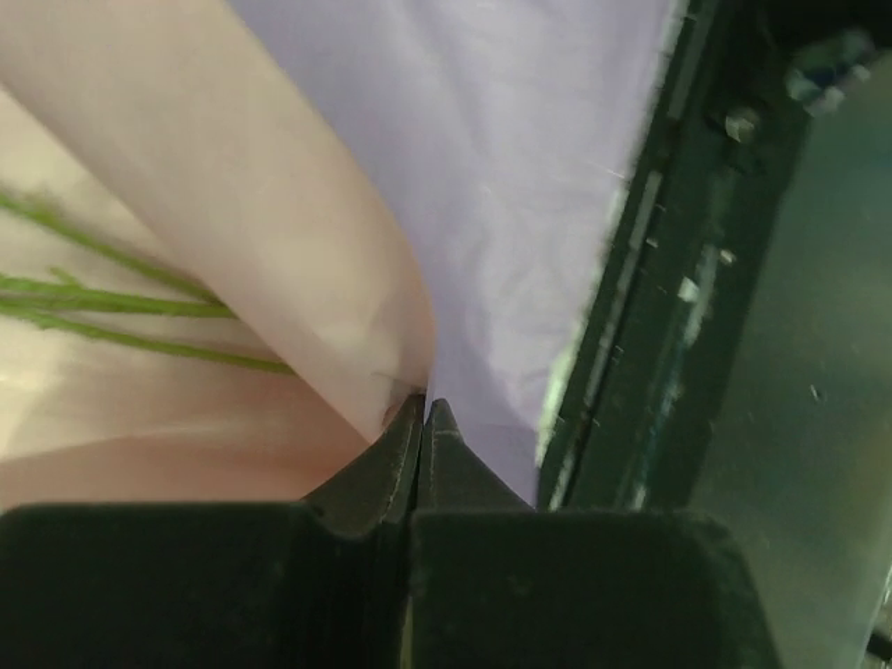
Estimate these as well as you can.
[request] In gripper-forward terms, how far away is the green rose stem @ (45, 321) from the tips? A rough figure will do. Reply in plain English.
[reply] 0.08 m in the pointing direction.
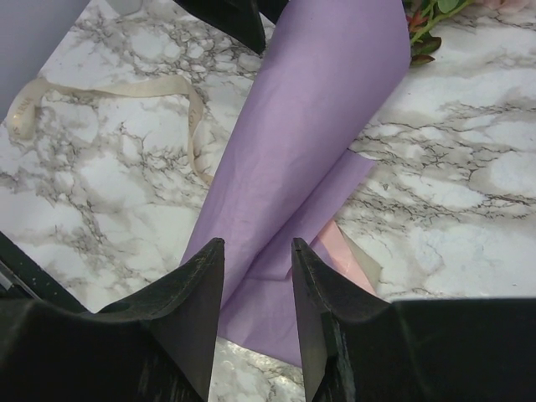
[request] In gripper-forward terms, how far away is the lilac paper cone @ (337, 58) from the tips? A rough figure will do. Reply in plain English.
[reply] 0.19 m in the pointing direction.
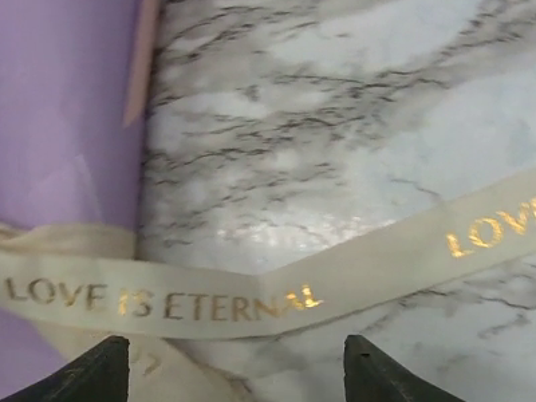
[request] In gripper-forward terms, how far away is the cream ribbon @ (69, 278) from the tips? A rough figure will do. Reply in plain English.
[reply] 0.03 m in the pointing direction.
